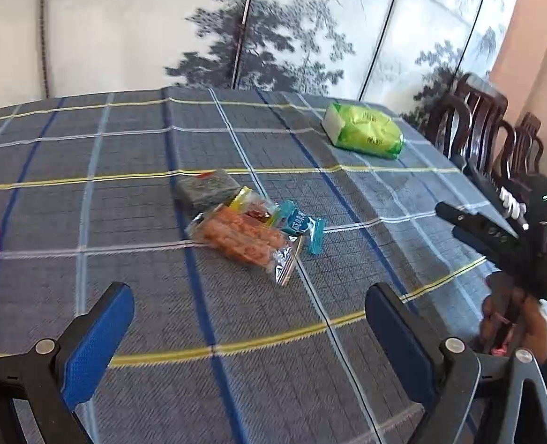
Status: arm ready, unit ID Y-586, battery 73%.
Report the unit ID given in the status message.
The unit ID is Y-586.
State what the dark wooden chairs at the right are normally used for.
They are normally used for sitting on.
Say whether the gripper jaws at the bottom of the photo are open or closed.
The gripper jaws are open.
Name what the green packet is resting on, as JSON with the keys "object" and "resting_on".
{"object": "green packet", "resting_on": "checked tablecloth"}
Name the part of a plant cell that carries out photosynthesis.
The chloroplast
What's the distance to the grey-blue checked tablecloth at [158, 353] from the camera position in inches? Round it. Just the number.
8
